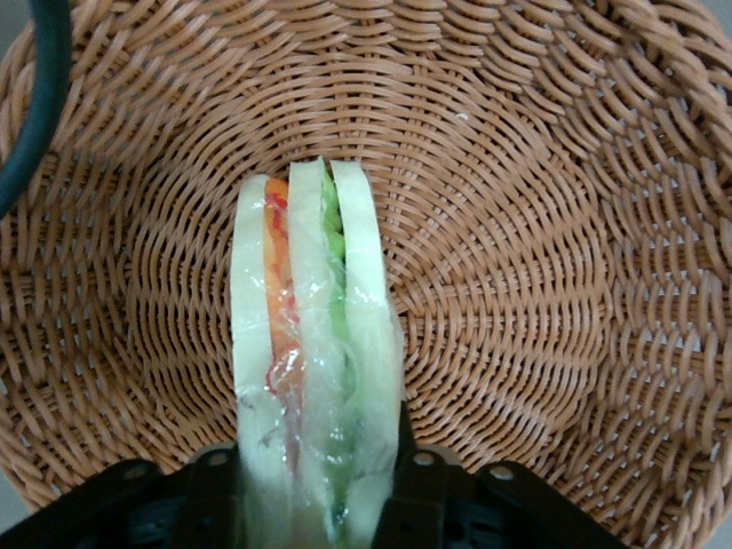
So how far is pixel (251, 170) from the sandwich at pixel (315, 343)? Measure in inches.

3.8in

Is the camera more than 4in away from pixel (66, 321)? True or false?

True

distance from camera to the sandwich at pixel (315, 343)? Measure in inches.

4.8in

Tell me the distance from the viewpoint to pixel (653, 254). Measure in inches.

6.7in

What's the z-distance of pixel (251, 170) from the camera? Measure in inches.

7.3in

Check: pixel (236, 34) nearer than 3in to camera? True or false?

False

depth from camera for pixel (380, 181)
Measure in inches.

7.2in

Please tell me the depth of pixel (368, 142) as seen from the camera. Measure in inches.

7.1in

